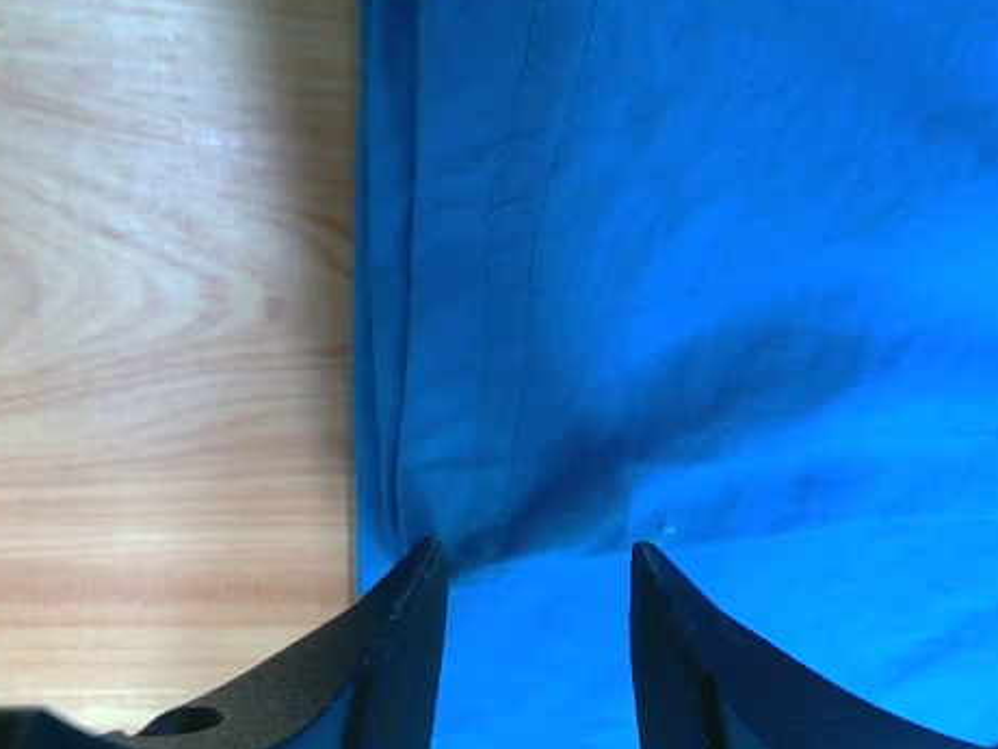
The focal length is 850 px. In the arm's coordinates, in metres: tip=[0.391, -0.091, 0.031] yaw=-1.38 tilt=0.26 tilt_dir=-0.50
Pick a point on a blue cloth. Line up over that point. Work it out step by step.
Blue cloth: pixel (791, 243)
Going straight down, the gripper lands at: (524, 507)
Error right in the picture: about 0.044 m
Error up in the picture: about 0.050 m
Picture right, in the arm's axes = (cos(yaw), sin(yaw)) = (cos(-1.38), sin(-1.38)) = (0.190, -0.982)
Picture up, in the arm's axes = (-sin(yaw), cos(yaw)) = (0.982, 0.190)
Move = error right * picture right + error up * picture up = 0.044 * (0.190, -0.982) + 0.050 * (0.982, 0.190) = (0.057, -0.034) m
Target = tip + move = (0.391, -0.091) + (0.057, -0.034) = (0.448, -0.125) m
Length of the move = sqrt(0.057^2 + (-0.034)^2) = 0.066 m
Lined up before the move (within 0.02 m)? 0.066 >= 0.02, so no
